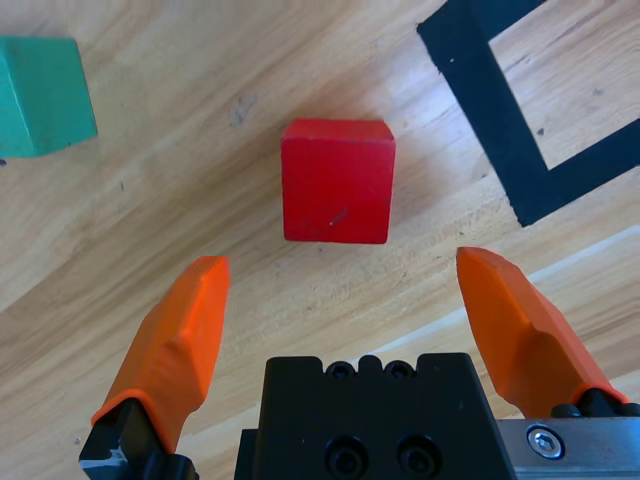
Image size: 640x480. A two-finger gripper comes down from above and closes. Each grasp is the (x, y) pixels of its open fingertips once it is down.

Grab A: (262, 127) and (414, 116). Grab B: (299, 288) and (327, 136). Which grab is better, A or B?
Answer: A

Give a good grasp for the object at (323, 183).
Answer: [[266, 167], [410, 171]]

